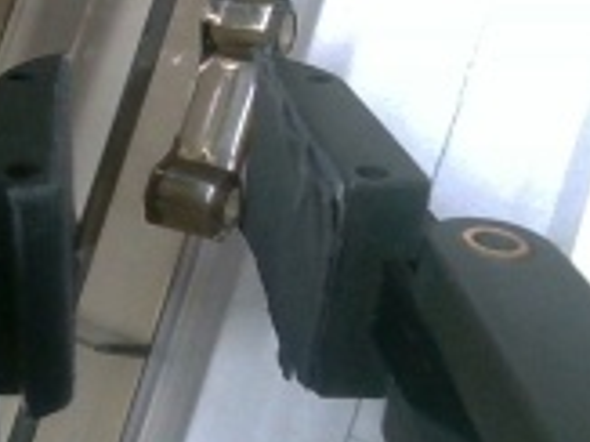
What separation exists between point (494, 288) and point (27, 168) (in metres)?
0.045

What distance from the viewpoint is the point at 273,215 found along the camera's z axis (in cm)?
9.6

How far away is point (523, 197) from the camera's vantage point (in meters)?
0.111

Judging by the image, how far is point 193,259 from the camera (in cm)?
10.9

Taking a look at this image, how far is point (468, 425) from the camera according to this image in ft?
0.227

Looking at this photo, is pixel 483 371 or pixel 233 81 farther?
pixel 233 81

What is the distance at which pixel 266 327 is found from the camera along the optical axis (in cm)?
11.3

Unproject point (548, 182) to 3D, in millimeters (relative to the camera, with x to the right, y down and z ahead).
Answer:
(31, -5, 111)

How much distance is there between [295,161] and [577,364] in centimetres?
3.6

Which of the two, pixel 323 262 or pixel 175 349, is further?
pixel 175 349

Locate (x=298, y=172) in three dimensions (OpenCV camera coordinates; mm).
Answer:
(0, -5, 89)

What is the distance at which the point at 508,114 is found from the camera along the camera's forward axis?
0.374 feet

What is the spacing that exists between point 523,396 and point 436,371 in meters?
0.013

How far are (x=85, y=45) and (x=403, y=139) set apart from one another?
0.058 metres

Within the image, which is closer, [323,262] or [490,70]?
[323,262]

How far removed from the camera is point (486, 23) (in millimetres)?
117

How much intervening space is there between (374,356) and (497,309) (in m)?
0.020

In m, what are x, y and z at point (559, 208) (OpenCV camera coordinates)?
(0.032, -0.002, 0.110)

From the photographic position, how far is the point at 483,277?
0.074 meters

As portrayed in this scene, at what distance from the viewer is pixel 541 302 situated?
0.237 feet
